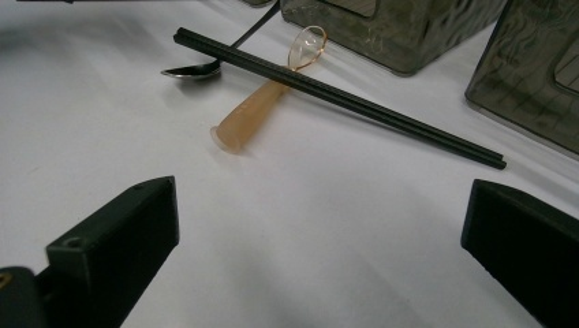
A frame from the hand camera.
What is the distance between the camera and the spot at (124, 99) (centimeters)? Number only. 22.8
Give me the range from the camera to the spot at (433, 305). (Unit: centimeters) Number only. 11.7
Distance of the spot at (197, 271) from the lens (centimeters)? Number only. 13.6
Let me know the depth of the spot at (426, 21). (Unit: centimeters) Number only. 18.4
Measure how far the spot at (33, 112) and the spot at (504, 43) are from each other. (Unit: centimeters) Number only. 32.1
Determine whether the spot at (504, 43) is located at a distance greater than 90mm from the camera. yes
